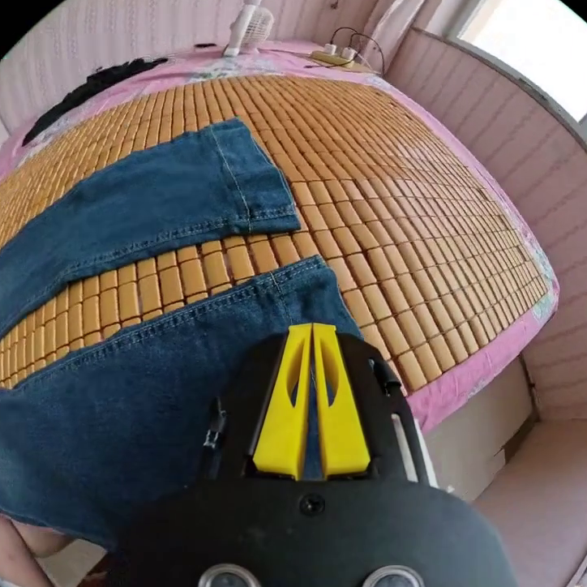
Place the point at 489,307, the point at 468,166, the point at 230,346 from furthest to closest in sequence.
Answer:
1. the point at 468,166
2. the point at 489,307
3. the point at 230,346

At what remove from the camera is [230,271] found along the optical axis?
24.5 centimetres

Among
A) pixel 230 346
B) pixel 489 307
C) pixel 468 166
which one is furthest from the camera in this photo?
pixel 468 166

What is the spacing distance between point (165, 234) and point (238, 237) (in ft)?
0.297

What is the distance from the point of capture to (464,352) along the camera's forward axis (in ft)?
0.783

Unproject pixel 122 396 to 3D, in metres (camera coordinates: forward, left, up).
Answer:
(0.166, 0.165, -0.089)

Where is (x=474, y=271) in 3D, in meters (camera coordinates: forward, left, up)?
(0.305, -0.301, 0.048)

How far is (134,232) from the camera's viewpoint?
24.7cm

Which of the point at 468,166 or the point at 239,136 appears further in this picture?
the point at 468,166

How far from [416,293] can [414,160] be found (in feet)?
1.205

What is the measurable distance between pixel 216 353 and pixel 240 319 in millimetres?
40

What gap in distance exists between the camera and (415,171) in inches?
15.83

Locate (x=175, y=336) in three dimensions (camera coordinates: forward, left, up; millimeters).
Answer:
(200, 114, -39)

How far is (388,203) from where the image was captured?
1.087ft

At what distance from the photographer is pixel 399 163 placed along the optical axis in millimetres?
402

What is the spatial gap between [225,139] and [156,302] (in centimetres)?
30.5

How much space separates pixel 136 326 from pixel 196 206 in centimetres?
16.3

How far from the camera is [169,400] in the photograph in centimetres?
17.4

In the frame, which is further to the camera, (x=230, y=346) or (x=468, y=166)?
(x=468, y=166)

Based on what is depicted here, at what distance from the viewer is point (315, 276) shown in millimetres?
242

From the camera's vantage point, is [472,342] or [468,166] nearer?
[472,342]

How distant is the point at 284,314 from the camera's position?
222mm

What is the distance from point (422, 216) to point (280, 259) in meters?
0.259
